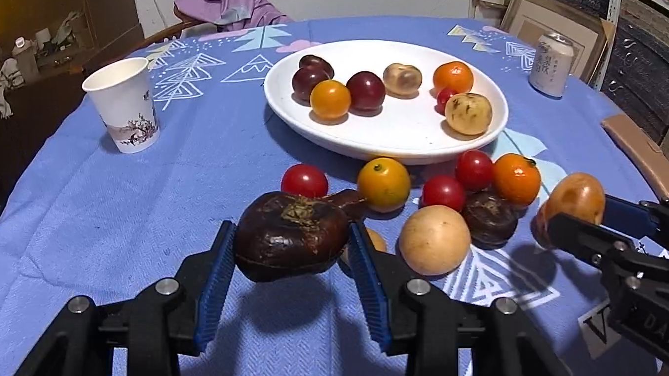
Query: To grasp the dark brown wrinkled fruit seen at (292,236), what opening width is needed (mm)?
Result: Just about 42 mm.
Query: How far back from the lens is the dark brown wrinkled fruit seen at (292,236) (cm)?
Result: The dark brown wrinkled fruit seen at (292,236) sits about 10.3 cm away.
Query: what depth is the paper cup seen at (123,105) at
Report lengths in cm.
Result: Close to 25.4 cm.
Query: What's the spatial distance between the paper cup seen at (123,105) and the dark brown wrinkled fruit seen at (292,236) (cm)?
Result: Roughly 23.1 cm in a straight line.
